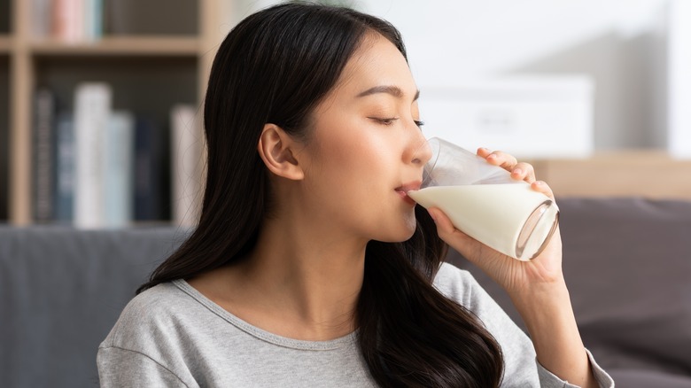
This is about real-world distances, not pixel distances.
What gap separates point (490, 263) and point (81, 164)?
5.75 ft

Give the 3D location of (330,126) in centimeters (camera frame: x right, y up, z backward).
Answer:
(-2, 9, -119)

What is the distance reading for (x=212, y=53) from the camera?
278 centimetres

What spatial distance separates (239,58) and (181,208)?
5.14ft

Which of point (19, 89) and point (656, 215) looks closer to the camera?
point (656, 215)

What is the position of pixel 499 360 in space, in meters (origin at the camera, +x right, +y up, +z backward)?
(0.24, -0.26, -1.34)

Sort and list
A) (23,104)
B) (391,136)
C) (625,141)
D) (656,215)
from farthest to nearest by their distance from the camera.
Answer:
1. (625,141)
2. (23,104)
3. (656,215)
4. (391,136)

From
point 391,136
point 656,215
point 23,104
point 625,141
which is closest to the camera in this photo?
point 391,136

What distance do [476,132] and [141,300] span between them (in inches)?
71.8

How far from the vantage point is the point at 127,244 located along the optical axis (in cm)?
178

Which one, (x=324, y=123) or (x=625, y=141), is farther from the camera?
(x=625, y=141)

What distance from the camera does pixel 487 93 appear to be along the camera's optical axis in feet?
9.45

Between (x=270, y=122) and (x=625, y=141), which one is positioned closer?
(x=270, y=122)

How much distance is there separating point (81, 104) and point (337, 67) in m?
1.72

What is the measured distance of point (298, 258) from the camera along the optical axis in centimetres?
129

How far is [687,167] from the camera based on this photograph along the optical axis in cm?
233

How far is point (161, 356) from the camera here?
1.17 metres

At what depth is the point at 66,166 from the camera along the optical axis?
2.73m

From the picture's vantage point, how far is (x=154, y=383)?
1.14 metres

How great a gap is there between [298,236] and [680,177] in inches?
56.1

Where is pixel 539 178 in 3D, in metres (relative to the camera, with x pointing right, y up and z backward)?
(0.54, 0.04, -2.46)

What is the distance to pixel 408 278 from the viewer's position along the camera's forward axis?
4.57 feet

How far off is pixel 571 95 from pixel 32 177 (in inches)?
69.2
